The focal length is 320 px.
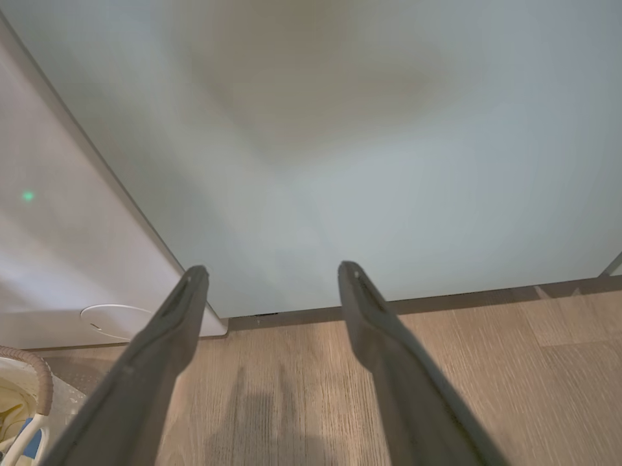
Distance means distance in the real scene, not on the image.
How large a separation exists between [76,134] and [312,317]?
35.7 centimetres

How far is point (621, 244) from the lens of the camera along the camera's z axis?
0.313 metres

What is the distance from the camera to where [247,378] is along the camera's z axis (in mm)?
399

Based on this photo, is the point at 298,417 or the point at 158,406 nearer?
the point at 158,406

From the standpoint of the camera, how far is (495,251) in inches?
11.86

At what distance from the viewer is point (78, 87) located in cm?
14.7

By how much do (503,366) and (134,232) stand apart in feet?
1.372

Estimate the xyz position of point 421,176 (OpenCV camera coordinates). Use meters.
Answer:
(0.073, -0.038, 0.222)

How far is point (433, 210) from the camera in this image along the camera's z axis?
250 millimetres

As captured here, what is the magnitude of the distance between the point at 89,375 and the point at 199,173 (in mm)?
398

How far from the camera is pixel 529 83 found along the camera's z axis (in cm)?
17.9

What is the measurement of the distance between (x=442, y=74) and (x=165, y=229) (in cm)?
20.7

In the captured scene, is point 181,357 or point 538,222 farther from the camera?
point 538,222

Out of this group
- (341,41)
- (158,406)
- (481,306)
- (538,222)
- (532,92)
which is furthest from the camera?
(481,306)

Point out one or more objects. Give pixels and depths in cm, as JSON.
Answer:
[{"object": "pale green cabinet panel", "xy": [346, 129], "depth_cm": 18.8}, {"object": "basket", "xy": [43, 382], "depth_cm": 26.7}]

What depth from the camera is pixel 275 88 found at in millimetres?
164

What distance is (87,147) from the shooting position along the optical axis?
175 millimetres

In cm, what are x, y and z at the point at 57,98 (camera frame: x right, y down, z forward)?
(-13.4, -7.2, 15.0)
